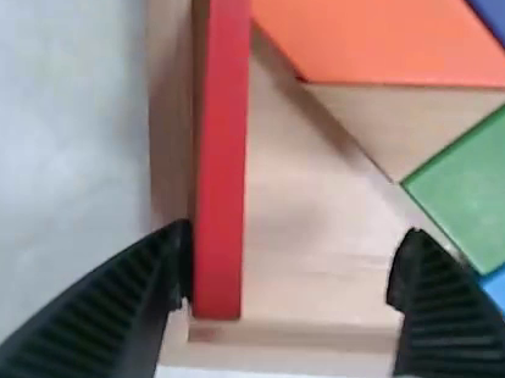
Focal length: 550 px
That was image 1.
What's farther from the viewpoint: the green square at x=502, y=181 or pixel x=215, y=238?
The green square at x=502, y=181

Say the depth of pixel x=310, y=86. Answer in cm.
12.3 centimeters

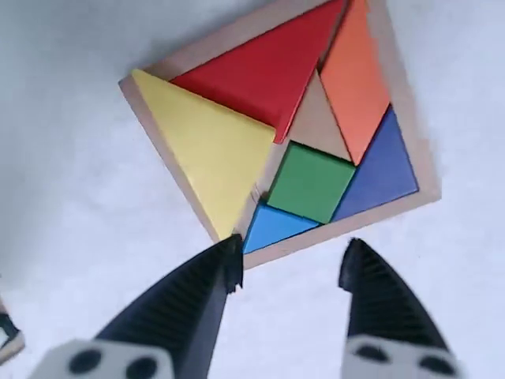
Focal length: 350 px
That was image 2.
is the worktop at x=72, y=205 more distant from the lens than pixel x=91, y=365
Yep

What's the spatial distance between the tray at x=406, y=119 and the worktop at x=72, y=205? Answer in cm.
17.9 centimeters

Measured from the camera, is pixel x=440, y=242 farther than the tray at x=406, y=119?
Yep

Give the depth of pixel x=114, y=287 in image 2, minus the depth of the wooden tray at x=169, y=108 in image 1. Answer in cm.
9.6 centimeters

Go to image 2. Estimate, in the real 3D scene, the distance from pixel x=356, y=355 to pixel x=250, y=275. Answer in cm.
14.8 centimeters

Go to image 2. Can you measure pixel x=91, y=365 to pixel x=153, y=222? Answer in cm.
13.4 centimeters

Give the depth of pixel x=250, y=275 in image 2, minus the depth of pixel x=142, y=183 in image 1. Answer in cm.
7.5 centimeters

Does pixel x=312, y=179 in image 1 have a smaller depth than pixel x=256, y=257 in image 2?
Yep

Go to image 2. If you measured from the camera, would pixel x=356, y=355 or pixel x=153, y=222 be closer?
Pixel x=356, y=355

